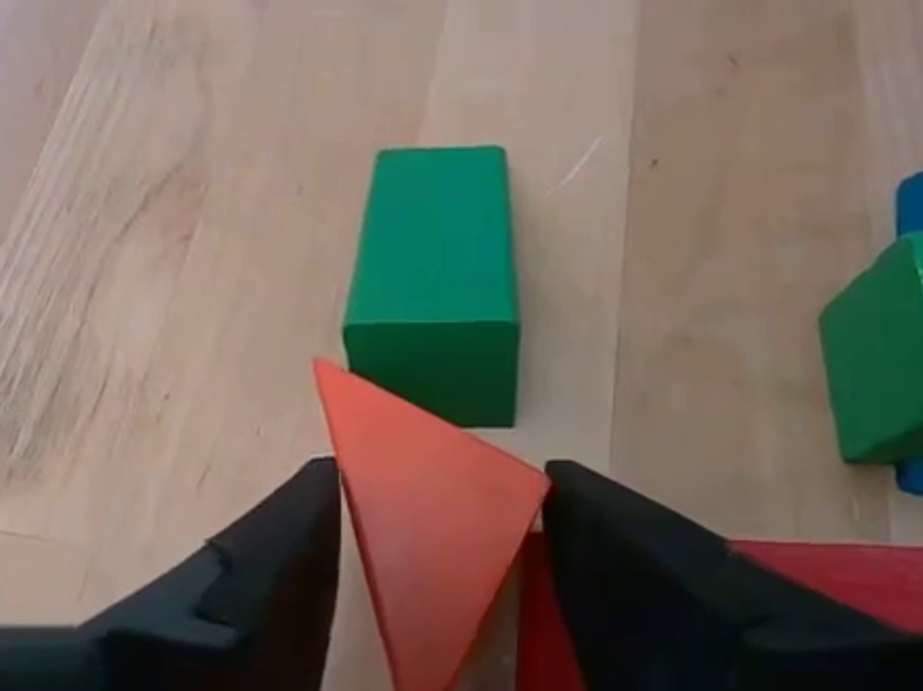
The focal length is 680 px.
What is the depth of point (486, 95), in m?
0.158
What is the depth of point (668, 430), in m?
0.125
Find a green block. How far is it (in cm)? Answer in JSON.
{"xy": [434, 273], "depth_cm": 11.9}
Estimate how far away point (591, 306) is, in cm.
13.6
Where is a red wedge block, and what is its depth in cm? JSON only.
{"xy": [425, 522], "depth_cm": 9.6}
